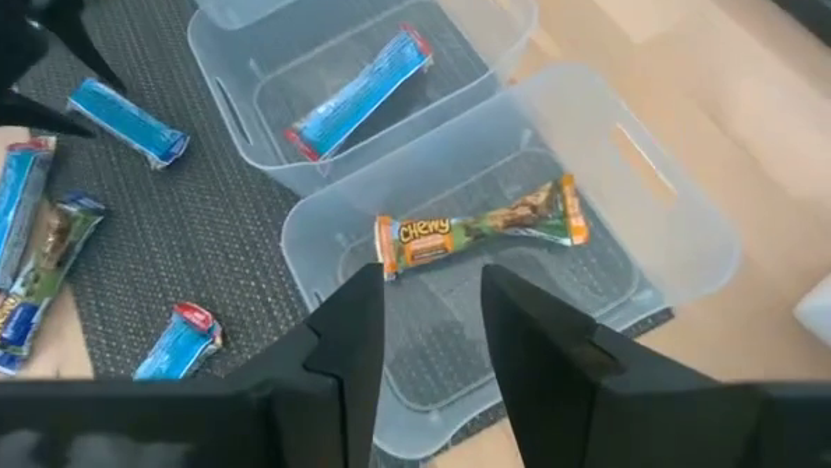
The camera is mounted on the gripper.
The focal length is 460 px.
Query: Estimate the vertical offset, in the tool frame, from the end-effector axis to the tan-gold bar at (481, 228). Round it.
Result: down 2in
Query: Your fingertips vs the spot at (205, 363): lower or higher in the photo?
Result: higher
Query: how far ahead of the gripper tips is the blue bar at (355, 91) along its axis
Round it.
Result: about 9in
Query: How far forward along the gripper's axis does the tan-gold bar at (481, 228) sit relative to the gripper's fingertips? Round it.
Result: about 7in
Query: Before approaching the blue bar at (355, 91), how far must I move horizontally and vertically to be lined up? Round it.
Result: left 1in / up 1in
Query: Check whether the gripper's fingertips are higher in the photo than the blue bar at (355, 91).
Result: no
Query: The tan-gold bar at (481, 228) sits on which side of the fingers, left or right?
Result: right
